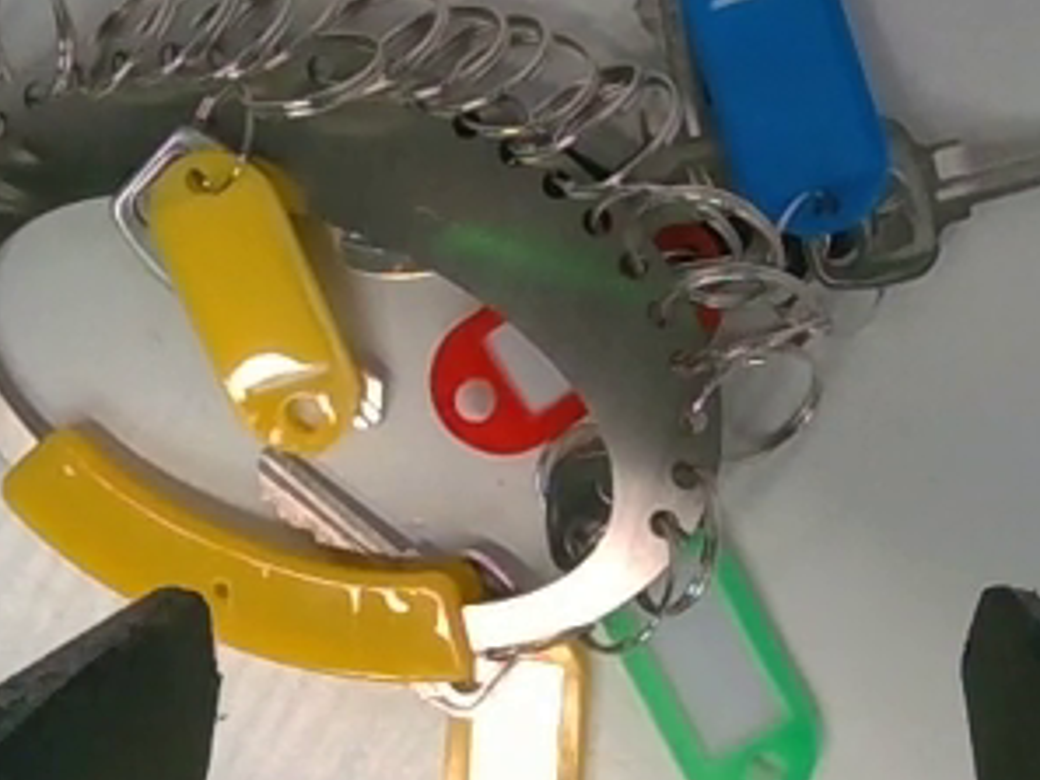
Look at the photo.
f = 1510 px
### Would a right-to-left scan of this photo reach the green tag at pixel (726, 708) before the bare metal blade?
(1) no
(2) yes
1

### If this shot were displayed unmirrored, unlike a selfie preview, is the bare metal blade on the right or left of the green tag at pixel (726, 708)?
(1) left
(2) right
2

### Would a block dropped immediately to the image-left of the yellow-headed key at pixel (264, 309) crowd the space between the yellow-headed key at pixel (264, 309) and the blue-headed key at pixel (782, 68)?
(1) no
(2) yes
1

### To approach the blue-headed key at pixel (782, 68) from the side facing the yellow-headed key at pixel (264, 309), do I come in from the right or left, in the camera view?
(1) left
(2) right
1

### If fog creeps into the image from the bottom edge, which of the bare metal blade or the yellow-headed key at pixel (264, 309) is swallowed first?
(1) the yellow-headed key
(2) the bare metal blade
1

